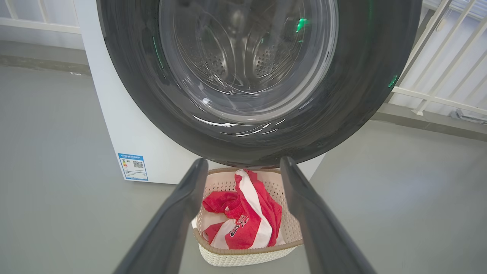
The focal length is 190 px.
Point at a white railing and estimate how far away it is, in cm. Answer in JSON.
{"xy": [437, 57], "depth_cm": 124.6}
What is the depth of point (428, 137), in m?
1.346
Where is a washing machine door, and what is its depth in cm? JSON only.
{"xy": [125, 76], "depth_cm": 35.1}
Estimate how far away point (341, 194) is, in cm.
75.4
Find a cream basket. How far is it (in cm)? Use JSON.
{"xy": [247, 252], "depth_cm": 37.0}
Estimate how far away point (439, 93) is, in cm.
138.9
